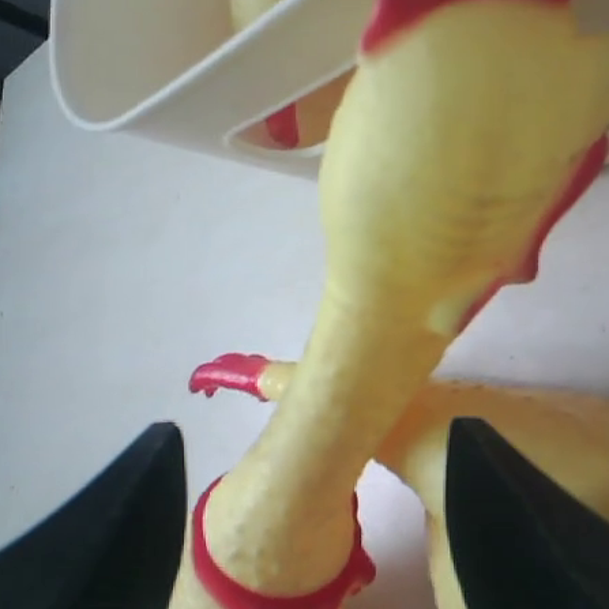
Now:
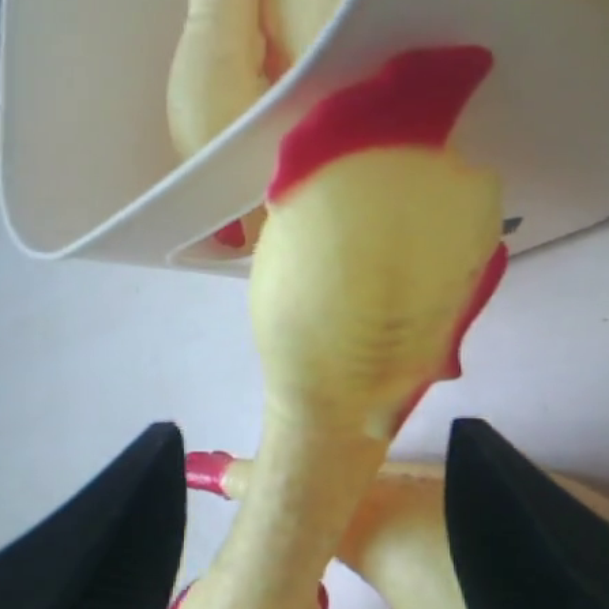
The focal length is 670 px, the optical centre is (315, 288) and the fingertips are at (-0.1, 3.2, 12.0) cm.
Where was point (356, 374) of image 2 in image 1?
[433, 257]
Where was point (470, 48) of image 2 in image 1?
out of view
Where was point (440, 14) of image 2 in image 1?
out of view
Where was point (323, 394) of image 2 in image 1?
[392, 277]
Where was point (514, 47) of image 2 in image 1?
out of view
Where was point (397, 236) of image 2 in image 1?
[502, 100]
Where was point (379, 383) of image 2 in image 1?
[455, 271]
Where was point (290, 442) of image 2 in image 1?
[347, 330]
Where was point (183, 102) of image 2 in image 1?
out of view
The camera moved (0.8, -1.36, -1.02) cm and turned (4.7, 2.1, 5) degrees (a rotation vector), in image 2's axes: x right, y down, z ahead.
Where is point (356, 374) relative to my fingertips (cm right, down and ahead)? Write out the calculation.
Match in image 1: (433, 257)
Lens distortion: small
Without the rotation = (433, 257) rotated by (-4.7, -2.1, -5) degrees = (407, 303)
Disparity in y = 303 - 374 = -71 px
Pixels from centre = 303 - 288 = 15 px
Depth = (focal length · move down - pixels from centre · move ahead) / disparity = (670 · (-1.36) - 15 · (-1.02)) / (-71) = (-911.2 - (-15.3)) / (-71) = -895.9 / (-71) = 12.6 cm
Right of the camera = (x - centre x) · depth / focal length = (356 - 315) · 12.6 / 670 = 0.8 cm
Down from the camera = (y - centre y) · depth / focal length = (374 - 288) · 12.6 / 670 = 1.6 cm
Offset = (right, down, depth) - fingertips = (0.8, 1.6, 12.6) - (-0.1, 3.2, 12.0) = (0.9, -1.6, 0.6) cm
Between the fingers? maybe
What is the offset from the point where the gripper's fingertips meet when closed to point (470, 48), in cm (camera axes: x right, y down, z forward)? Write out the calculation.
Match in image 1: out of view, so can't triangulate
Estimated depth ≈ 12.9 cm
Right of the camera = (x - centre x) · depth / focal length = (470 - 315) · 12.9 / 670 = 3.0 cm
Down from the camera = (y - centre y) · depth / focal length = (48 - 288) · 12.9 / 670 = -4.6 cm
Offset = (right, down, depth) - fingertips = (3.0, -4.6, 12.9) - (-0.1, 3.2, 12.0) = (3.1, -7.8, 0.9) cm
Between the fingers? no
